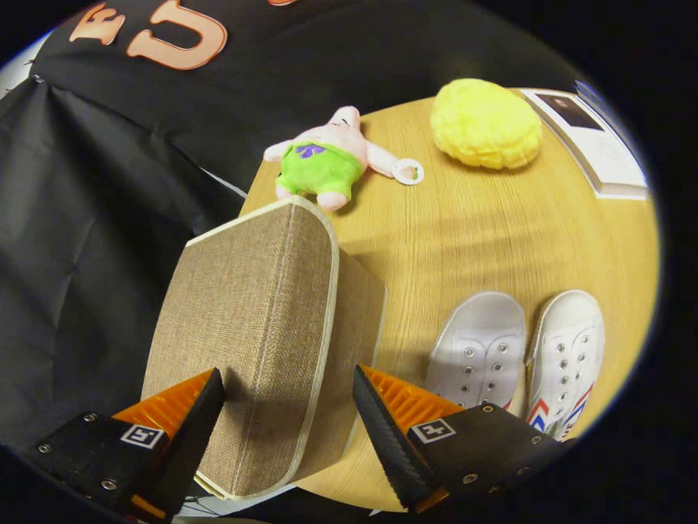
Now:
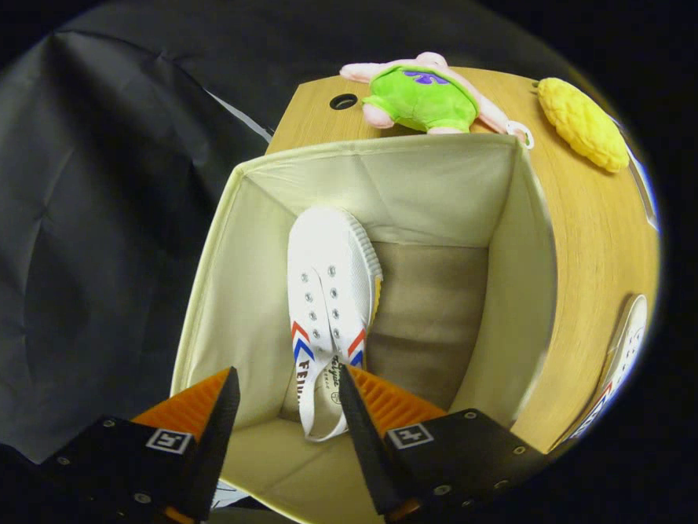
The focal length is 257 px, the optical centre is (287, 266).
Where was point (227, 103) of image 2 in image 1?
[219, 177]
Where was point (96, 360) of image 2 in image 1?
[117, 398]
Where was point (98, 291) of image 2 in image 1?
[120, 341]
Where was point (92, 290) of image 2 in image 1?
[114, 340]
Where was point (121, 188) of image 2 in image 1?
[135, 257]
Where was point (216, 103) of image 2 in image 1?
[209, 178]
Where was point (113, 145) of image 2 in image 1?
[124, 219]
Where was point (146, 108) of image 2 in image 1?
[149, 184]
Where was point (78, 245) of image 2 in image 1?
[102, 303]
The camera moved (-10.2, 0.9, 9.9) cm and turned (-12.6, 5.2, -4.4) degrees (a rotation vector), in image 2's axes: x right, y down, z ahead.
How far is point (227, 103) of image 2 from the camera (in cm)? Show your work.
Match in image 1: (219, 177)
Lens distortion: too large to triangulate
Depth ≈ 70.9 cm
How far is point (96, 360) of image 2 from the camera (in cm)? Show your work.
Match in image 1: (117, 398)
Lens distortion: too large to triangulate
Depth ≈ 53.9 cm
